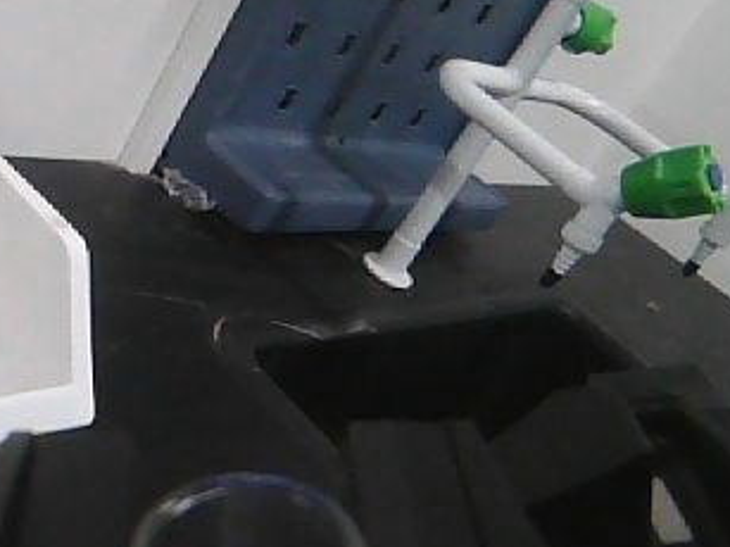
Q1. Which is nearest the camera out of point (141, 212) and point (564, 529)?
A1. Point (564, 529).

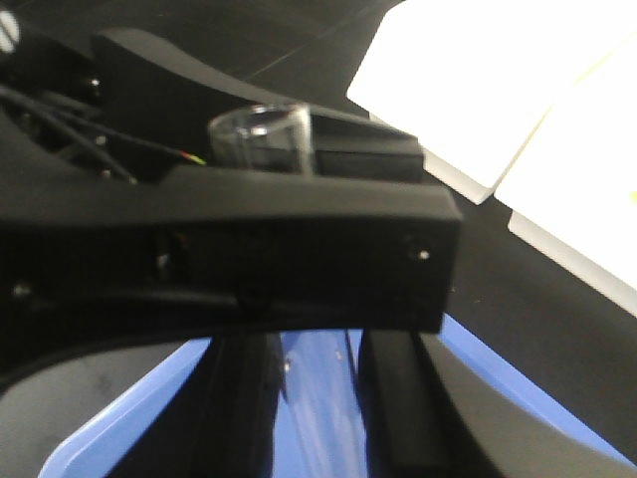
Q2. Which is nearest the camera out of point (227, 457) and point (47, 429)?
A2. Point (227, 457).

